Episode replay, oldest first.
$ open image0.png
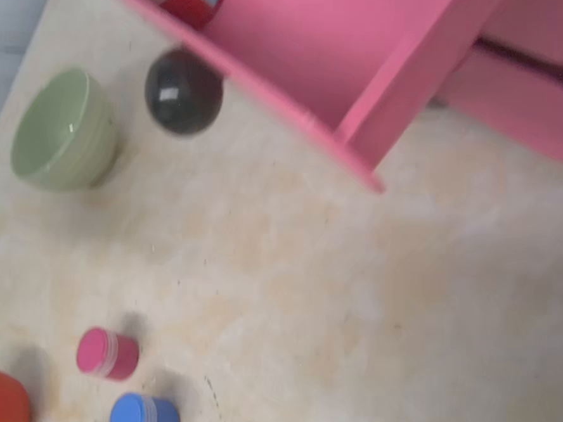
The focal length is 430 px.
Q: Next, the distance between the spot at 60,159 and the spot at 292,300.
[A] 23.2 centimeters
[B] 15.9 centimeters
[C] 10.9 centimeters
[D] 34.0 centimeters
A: A
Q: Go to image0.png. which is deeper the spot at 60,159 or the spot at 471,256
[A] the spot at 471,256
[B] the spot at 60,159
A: B
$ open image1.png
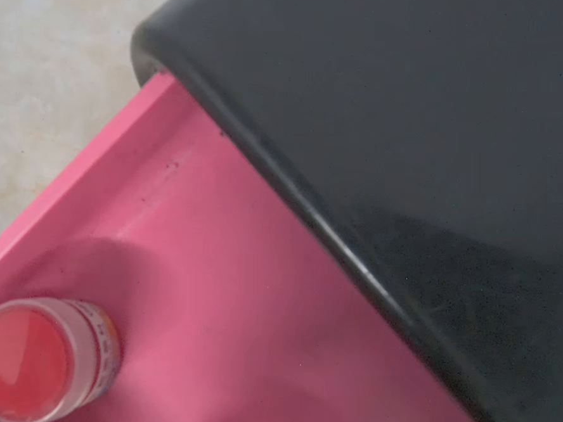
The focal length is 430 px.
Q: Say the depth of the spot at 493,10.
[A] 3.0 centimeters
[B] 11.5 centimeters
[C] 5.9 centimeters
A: B
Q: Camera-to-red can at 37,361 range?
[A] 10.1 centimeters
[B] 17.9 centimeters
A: A
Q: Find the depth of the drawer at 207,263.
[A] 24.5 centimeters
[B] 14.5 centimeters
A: B
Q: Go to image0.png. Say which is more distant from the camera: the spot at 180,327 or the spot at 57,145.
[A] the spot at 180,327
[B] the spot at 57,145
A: B
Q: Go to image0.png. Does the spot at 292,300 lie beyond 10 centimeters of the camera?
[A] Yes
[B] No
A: A
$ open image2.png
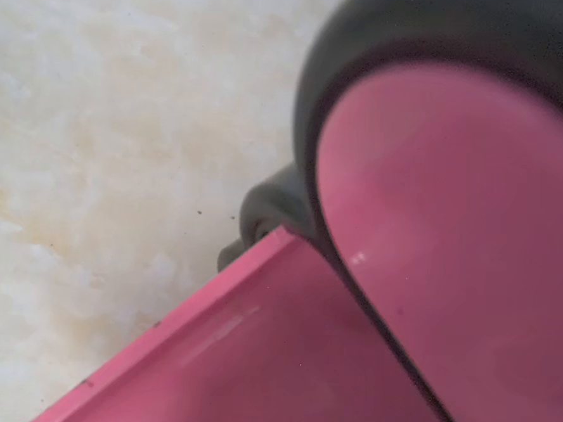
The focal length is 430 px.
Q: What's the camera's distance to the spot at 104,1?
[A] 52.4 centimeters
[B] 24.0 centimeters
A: B
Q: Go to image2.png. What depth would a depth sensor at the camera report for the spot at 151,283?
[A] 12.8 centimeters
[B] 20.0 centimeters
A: B
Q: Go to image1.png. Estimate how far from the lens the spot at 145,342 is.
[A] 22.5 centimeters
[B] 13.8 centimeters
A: B
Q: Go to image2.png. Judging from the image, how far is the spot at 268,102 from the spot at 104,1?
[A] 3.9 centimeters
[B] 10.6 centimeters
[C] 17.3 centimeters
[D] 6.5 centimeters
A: B
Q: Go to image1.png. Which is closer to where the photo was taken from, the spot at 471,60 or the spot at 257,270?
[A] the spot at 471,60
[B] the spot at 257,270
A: A
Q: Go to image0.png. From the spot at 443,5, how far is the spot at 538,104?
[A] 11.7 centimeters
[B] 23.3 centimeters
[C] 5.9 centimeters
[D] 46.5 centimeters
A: A
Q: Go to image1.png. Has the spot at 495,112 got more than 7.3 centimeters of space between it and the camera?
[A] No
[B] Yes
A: B
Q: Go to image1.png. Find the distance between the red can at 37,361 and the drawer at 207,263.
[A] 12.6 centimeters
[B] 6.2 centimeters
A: B
